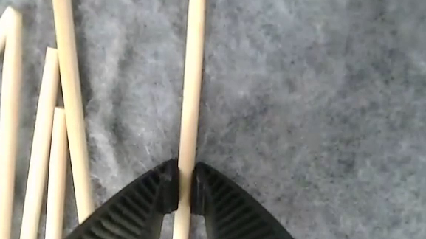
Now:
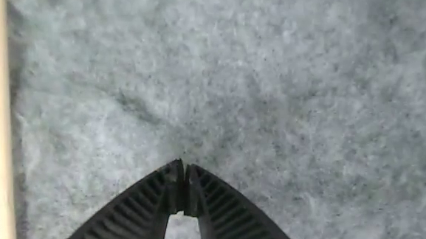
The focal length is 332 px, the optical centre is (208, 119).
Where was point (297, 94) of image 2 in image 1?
[380, 224]
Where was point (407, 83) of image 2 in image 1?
out of view
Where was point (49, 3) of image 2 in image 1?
[128, 169]
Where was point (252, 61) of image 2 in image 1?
[329, 198]
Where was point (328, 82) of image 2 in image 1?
[411, 210]
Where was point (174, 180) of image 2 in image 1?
on the gripper
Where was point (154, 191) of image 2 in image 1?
on the gripper
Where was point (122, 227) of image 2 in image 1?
on the gripper
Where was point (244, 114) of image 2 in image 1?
out of view
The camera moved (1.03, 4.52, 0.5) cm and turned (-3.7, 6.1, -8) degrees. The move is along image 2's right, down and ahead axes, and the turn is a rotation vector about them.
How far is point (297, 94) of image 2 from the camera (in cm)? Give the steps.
In image 1: (380, 224)
Lens distortion: small
Corrected for the turn = (380, 224) rotated by (3.7, -6.1, 8) degrees = (321, 216)
Shift in y = 216 - 94 = 122 px
Pixels from centre = 216 - 119 = 97 px
Depth = (focal length * move down - pixels from centre * move ahead) / shift = (332 * 4.52 - 97 * 0.5) / 122 = (1500.64 - 48.5) / 122 = 1452.14 / 122 = 11.9 cm
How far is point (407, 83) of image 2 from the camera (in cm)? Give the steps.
In image 1: out of view, so can't triangulate
Estimated depth ≈ 11.8 cm
